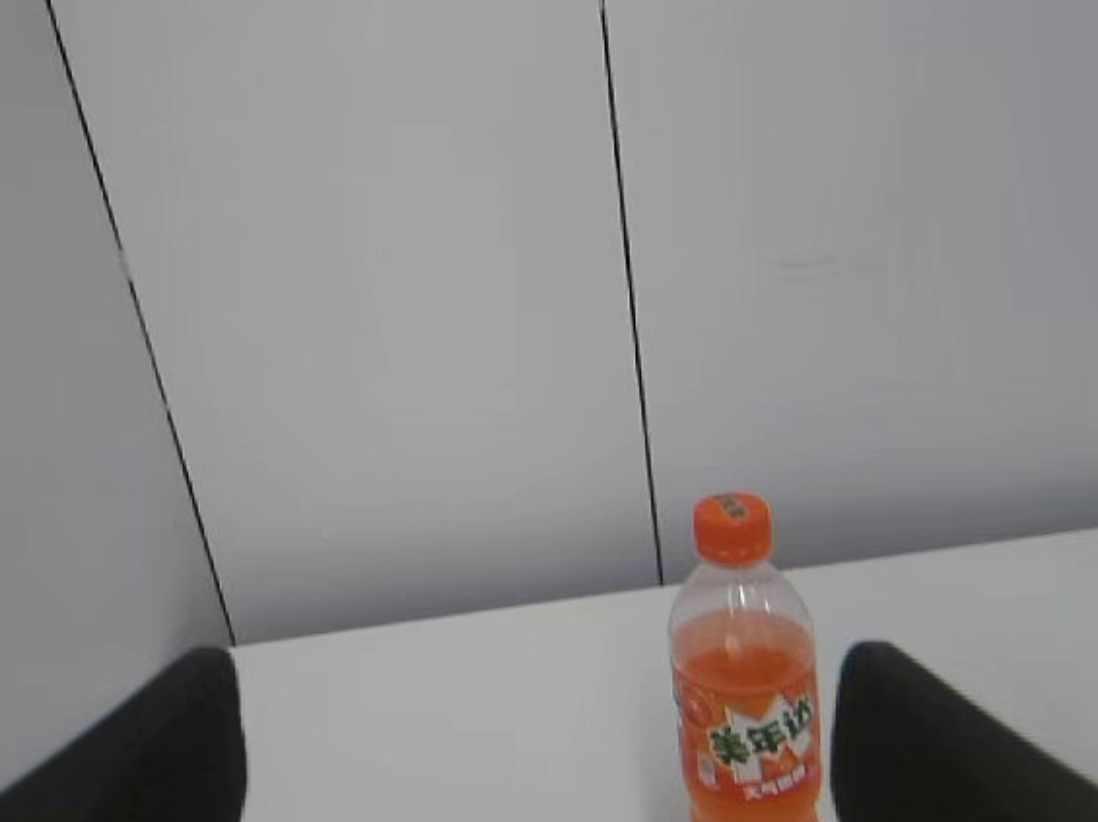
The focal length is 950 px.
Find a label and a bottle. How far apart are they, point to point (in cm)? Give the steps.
Label: at (751, 749), depth ≈ 38.7 cm
Bottle: at (741, 630), depth ≈ 38.0 cm
Offset across the image ≈ 4.9 cm
Depth offset = 38.7 − 38.0 = 0.7 cm
Distance = √(offset across the image² + depth offset²) = √(4.9² + 0.7²) = 4.9 cm
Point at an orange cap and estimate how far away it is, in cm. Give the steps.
Pixel: (733, 523)
Edge pixels: (694, 529), (772, 529)
Apparent size = 772 − 694 = 78 px
Physical size ≈ 3.0 cm
Depth = focal length × physical size ÷ apparent size = 950 × 3.0 ÷ 78 = 36.5 cm
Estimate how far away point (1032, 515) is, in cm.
83.1
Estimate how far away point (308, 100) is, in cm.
71.2
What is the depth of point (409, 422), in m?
0.802
